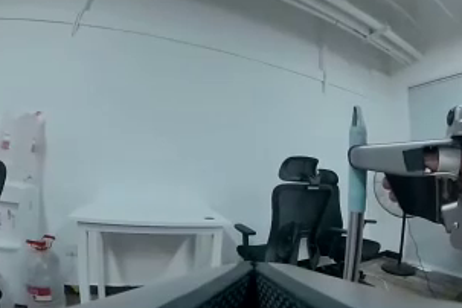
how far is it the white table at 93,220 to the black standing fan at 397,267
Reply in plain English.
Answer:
About 290.4 cm.
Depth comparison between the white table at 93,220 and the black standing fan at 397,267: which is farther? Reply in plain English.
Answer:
The black standing fan is farther.
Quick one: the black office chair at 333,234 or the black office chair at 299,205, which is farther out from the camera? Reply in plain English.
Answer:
That's the black office chair at 333,234.
